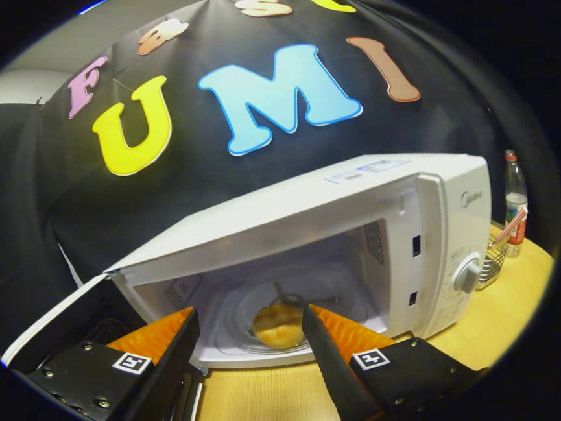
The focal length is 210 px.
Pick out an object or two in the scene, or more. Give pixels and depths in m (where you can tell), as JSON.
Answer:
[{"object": "microwave", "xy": [348, 244]}, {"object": "turntable", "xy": [244, 322], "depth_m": 0.276}, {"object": "food", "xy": [278, 324], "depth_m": 0.206}, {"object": "door", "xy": [53, 319]}, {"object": "table", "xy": [257, 400]}, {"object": "wire rack", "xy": [492, 263]}]

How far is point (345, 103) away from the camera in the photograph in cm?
45.6

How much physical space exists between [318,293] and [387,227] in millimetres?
207

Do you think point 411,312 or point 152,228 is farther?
point 152,228

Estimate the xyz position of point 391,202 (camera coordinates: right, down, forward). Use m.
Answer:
(0.082, -0.009, 0.142)

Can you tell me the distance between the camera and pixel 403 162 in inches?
7.84

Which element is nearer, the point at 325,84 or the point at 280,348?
the point at 280,348

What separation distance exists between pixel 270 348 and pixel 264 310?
6.3 centimetres

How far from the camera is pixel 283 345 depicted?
0.653 ft

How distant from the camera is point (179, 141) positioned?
492 mm

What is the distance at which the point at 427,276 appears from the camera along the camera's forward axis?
15.4cm

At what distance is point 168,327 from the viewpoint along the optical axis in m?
0.095

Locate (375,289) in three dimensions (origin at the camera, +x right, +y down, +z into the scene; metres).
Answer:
(0.119, 0.106, 0.225)

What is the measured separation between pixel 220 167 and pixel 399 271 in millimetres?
469

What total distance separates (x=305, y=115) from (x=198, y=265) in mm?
473

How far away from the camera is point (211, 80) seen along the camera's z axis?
0.452m

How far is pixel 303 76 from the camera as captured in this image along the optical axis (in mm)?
442

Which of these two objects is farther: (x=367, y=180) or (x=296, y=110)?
(x=296, y=110)
